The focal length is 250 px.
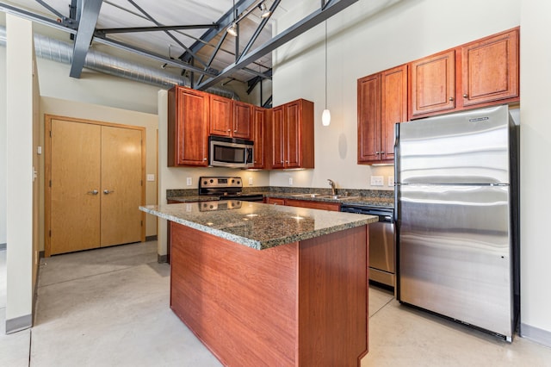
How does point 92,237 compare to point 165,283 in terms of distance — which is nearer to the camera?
point 165,283

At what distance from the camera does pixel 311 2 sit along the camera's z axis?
13.5 ft

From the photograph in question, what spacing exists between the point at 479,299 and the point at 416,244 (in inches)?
22.6

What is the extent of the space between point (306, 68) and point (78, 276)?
4.44 metres

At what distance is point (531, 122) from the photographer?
192 cm

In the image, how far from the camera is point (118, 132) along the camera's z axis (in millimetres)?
4559

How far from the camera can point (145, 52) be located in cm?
418

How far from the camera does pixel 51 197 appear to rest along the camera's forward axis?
398 centimetres

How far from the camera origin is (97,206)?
439cm

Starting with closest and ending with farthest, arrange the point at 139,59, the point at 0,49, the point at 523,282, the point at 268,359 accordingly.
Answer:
the point at 268,359
the point at 523,282
the point at 0,49
the point at 139,59

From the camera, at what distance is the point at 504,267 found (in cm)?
186

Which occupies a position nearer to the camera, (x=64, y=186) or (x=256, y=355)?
(x=256, y=355)

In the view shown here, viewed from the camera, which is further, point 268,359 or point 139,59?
point 139,59

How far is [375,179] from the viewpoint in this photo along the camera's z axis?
335 centimetres

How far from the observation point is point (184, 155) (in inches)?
145

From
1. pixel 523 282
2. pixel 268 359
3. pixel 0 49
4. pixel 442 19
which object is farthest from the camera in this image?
pixel 0 49

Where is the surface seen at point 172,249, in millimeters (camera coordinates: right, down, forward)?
(-942, 603, 2314)

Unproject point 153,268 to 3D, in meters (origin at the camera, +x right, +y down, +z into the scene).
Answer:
(-1.67, 1.16, 3.46)

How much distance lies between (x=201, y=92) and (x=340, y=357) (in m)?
3.72

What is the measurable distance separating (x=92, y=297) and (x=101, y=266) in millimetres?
1084

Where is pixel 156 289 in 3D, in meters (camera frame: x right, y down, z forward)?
(-1.32, 1.17, 2.81)

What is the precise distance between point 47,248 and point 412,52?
5857mm

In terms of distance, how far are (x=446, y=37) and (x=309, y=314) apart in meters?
3.20
